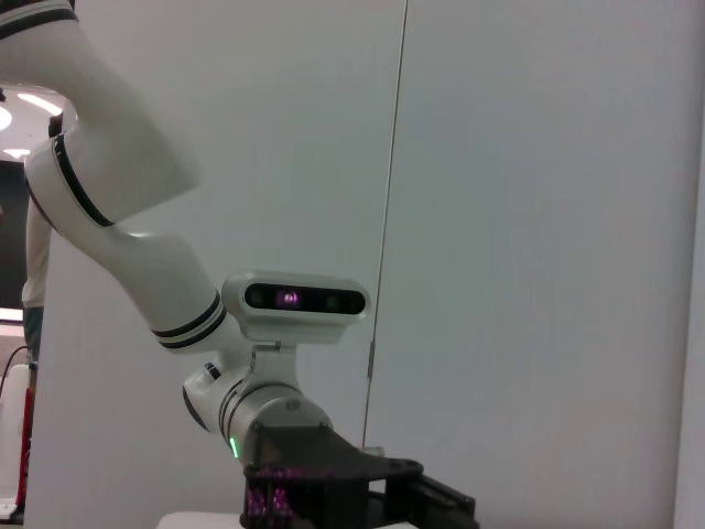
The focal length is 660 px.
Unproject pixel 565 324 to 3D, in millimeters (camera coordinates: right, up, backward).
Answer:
(248, -70, -809)

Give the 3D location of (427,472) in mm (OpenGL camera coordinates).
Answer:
(80, -242, -789)

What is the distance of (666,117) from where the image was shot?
832 mm

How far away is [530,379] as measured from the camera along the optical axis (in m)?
0.803

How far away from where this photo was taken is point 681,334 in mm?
819

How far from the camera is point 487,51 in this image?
823 millimetres

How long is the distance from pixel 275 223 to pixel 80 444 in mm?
335

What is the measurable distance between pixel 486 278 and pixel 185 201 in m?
0.368

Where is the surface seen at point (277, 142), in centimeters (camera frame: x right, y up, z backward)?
(-9.9, 14.7, -79.2)

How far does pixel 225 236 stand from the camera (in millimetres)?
781

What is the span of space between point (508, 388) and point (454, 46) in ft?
1.378

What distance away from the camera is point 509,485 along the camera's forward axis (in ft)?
2.611

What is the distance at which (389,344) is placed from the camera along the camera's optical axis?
2.597 feet

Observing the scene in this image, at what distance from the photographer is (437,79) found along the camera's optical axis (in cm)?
81.6

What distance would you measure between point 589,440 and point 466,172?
13.94 inches

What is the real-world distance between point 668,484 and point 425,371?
0.323m

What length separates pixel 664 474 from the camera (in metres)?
0.811

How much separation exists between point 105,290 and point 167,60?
279 millimetres
